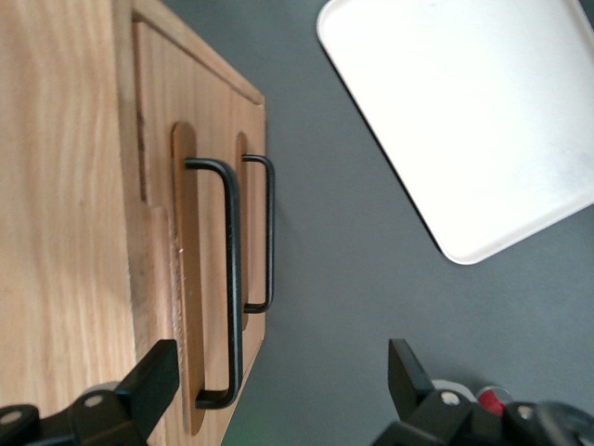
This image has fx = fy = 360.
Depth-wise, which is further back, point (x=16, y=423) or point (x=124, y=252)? point (x=124, y=252)
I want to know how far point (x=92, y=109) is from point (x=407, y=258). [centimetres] I get 43 centimetres.
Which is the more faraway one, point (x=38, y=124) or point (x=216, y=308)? The more distant is point (x=216, y=308).
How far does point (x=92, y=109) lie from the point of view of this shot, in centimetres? Approximately 16 centimetres.
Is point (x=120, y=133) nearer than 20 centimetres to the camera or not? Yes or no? yes
